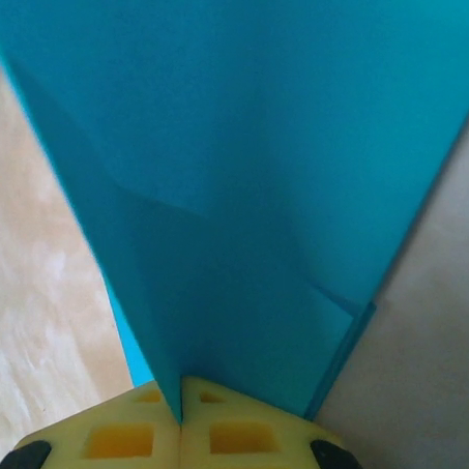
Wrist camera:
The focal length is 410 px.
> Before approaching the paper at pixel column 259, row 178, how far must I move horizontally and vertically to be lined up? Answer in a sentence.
Translate 0.014 metres right and 0.052 metres up.
